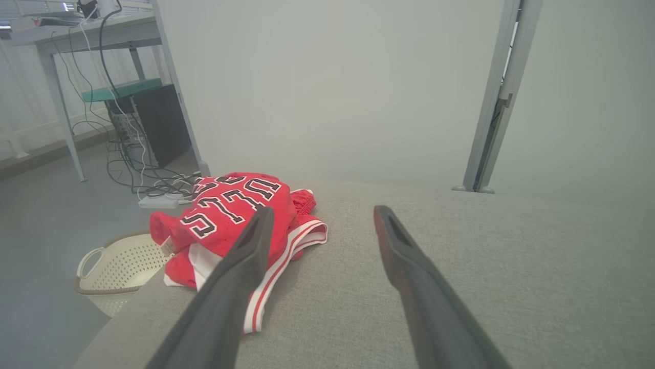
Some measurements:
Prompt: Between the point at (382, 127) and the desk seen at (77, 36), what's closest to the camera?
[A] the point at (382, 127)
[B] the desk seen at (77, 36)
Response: [A]

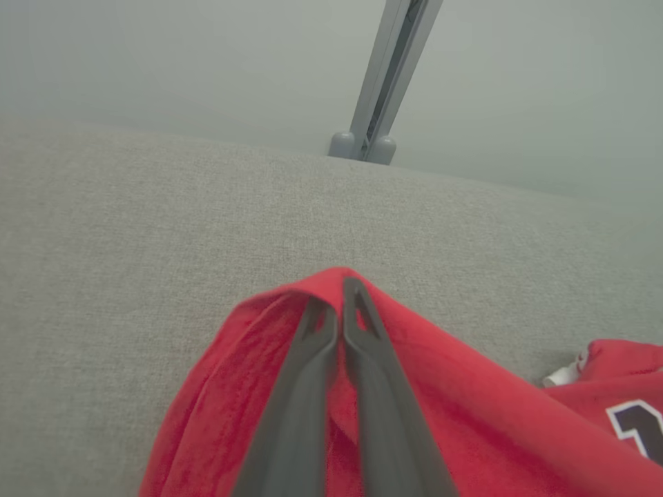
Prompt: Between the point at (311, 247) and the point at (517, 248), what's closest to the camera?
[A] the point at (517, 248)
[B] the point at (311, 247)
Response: [B]

